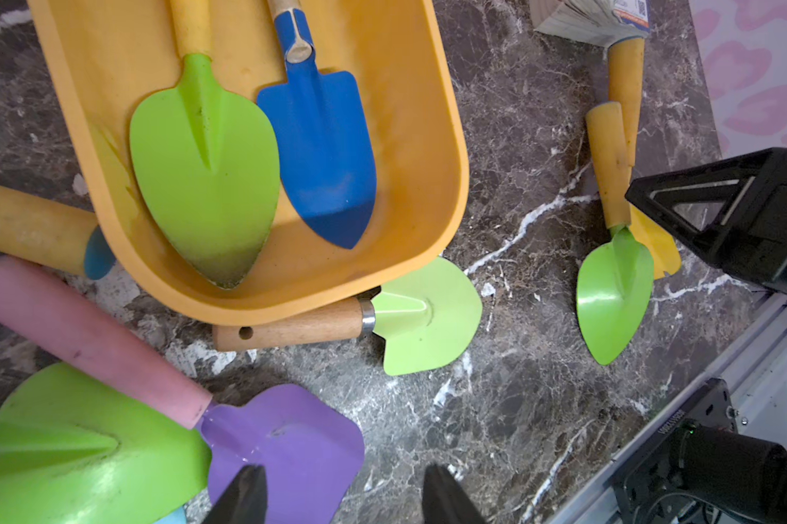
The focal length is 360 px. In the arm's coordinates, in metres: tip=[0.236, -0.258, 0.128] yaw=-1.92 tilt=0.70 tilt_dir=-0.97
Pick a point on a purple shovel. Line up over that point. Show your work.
Purple shovel: at (283, 433)
Spot straight below the gripper: (263, 406)
Error right in the picture ≈ 0.010 m
Error up in the picture ≈ -0.012 m
Picture right, in the arm's axes = (cos(yaw), sin(yaw)) = (cos(-1.92), sin(-1.92)) = (-0.342, -0.940)
Picture up, in the arm's axes = (-sin(yaw), cos(yaw)) = (0.940, -0.342)
Move = error right * picture right + error up * picture up = 0.010 * (-0.342, -0.940) + (-0.012) * (0.940, -0.342) = (-0.015, -0.005) m
New position = tip + move = (0.236, -0.258) + (-0.015, -0.005) = (0.221, -0.263) m
Distance to move = sqrt((-0.015)^2 + (-0.005)^2) = 0.016 m
Lined up before the move (within 0.02 m)? 0.016 < 0.02, so yes
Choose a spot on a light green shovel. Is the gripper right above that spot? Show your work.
Light green shovel: at (425, 311)
Spot straight below the gripper: (263, 406)
Error right in the picture ≈ 0.104 m
Error up in the picture ≈ 0.044 m
Picture right, in the arm's axes = (cos(yaw), sin(yaw)) = (cos(-1.92), sin(-1.92)) = (-0.342, -0.940)
Picture up, in the arm's axes = (-sin(yaw), cos(yaw)) = (0.940, -0.342)
Move = error right * picture right + error up * picture up = 0.104 * (-0.342, -0.940) + 0.044 * (0.940, -0.342) = (0.006, -0.113) m
New position = tip + move = (0.236, -0.258) + (0.006, -0.113) = (0.242, -0.371) m
Distance to move = sqrt(0.006^2 + (-0.113)^2) = 0.113 m
Lined up (within 0.02 m)? 0.113 >= 0.02, so no
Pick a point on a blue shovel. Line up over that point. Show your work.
Blue shovel: at (311, 107)
Spot straight below the gripper: (263, 406)
Error right in the picture ≈ 0.027 m
Error up in the picture ≈ 0.154 m
Picture right, in the arm's axes = (cos(yaw), sin(yaw)) = (cos(-1.92), sin(-1.92)) = (-0.342, -0.940)
Picture up, in the arm's axes = (-sin(yaw), cos(yaw)) = (0.940, -0.342)
Move = error right * picture right + error up * picture up = 0.027 * (-0.342, -0.940) + 0.154 * (0.940, -0.342) = (0.136, -0.078) m
New position = tip + move = (0.236, -0.258) + (0.136, -0.078) = (0.372, -0.336) m
Distance to move = sqrt(0.136^2 + (-0.078)^2) = 0.157 m
Lined up before the move (within 0.02 m)? 0.157 >= 0.02, so no
